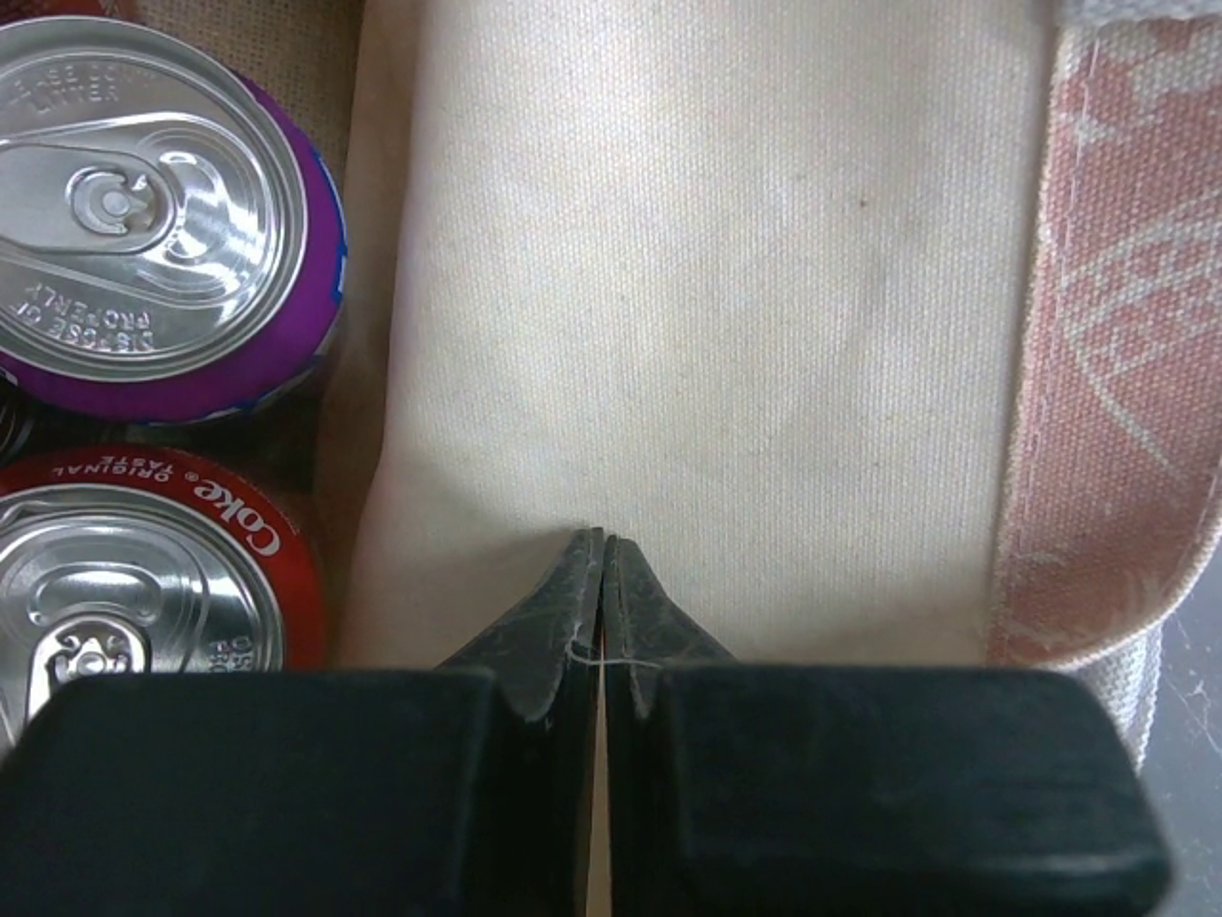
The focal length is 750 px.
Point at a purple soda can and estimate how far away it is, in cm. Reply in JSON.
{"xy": [176, 249], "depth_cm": 11.2}
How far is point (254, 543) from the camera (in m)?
0.121
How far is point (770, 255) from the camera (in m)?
0.133
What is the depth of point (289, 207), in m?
0.118
